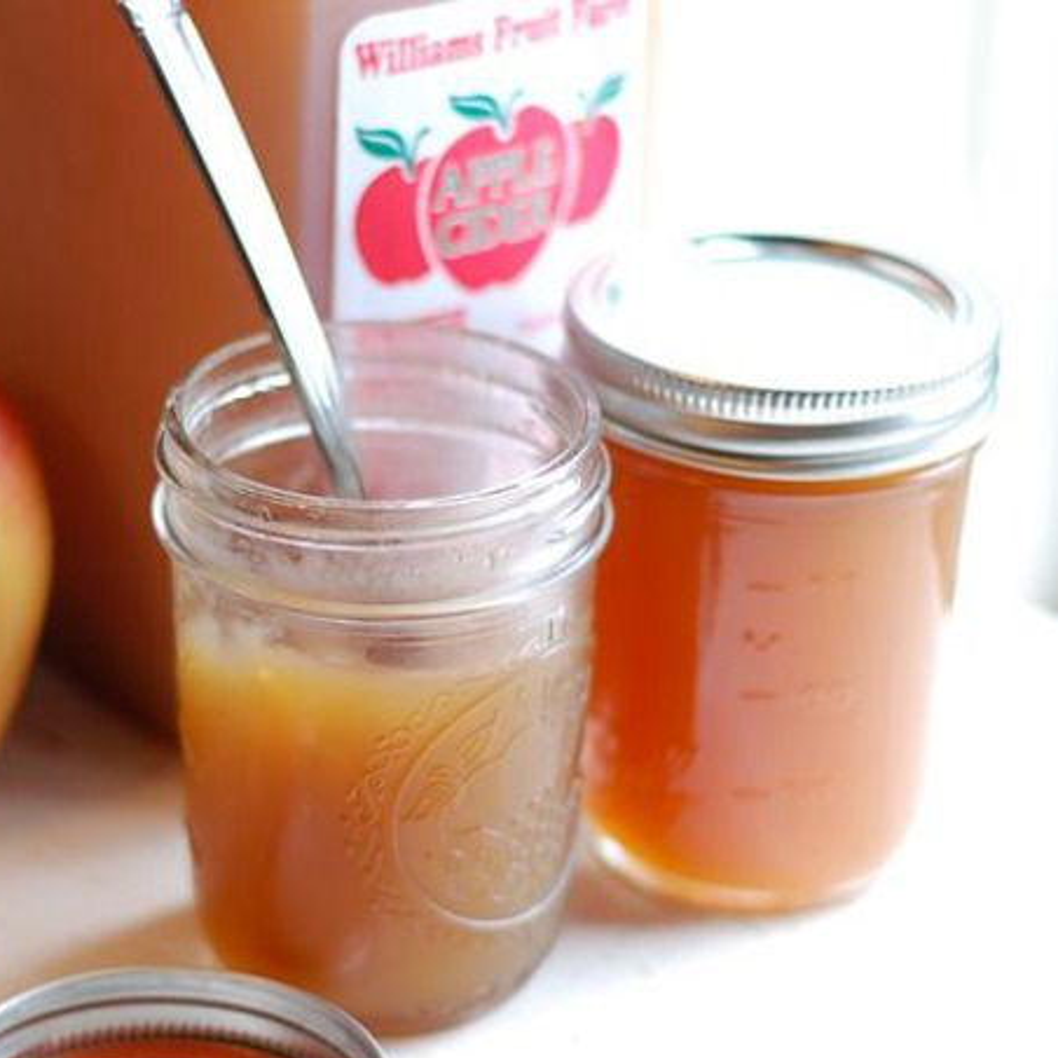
the metal jar lid near column 782, row 356 depth - 65.7 centimeters
the jar rim near column 371, row 513 z distance from camera - 61.8 centimeters
the amber liquid near column 766, row 677 to the jar rim near column 371, row 513 dist - 8.1 centimeters
the amber liquid near column 766, row 677 range from camera - 65.9 centimeters
the spot at pixel column 895, row 740 depth - 67.3 centimeters
3D dist the spot at pixel column 17, row 869 to the metal jar lid near column 782, row 356 - 15.8 centimeters
the spot at pixel column 792, row 591 camera range - 65.1 centimeters
